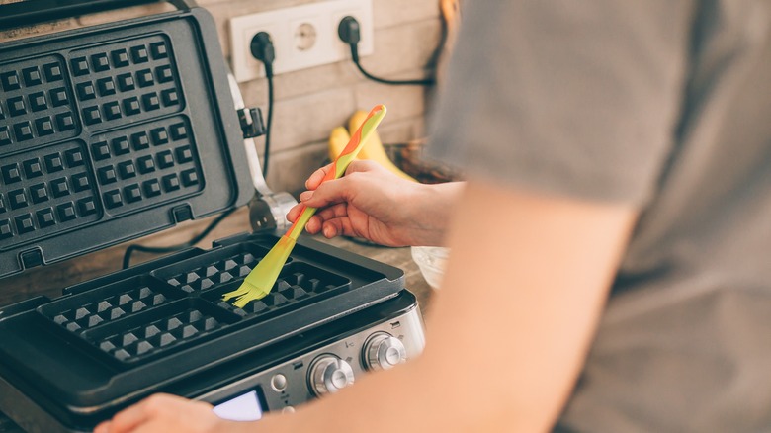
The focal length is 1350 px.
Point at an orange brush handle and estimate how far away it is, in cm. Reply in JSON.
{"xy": [341, 163], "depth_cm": 116.7}
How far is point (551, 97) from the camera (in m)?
0.724
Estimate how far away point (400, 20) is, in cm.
153.1
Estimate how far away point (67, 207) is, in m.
1.168
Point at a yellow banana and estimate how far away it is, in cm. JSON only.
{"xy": [374, 147], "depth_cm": 149.0}
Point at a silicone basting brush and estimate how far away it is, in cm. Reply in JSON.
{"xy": [290, 237], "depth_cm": 113.8}
